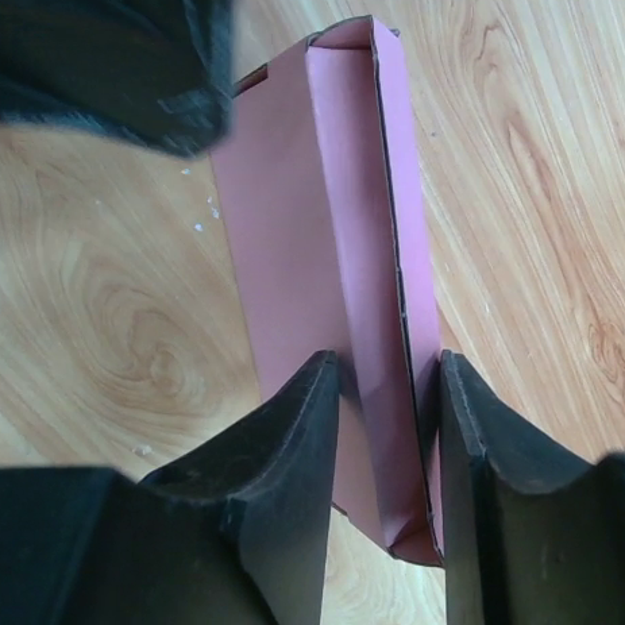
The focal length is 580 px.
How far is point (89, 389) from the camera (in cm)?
17.4
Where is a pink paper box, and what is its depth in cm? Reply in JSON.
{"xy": [331, 223], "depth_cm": 13.1}
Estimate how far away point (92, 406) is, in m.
0.175
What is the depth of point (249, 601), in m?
0.062
